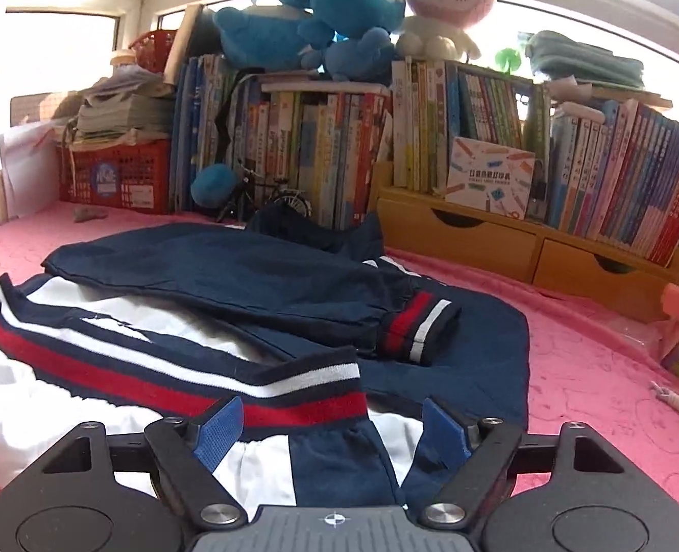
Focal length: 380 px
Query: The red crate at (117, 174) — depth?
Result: 64.3 cm
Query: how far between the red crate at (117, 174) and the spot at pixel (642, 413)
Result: 87.2 cm
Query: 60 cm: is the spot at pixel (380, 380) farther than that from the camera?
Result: no
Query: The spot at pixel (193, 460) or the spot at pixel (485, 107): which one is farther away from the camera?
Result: the spot at pixel (485, 107)
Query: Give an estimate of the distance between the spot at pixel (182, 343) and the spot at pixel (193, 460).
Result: 17.3 cm
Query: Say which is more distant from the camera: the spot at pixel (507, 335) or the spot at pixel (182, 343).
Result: the spot at pixel (507, 335)
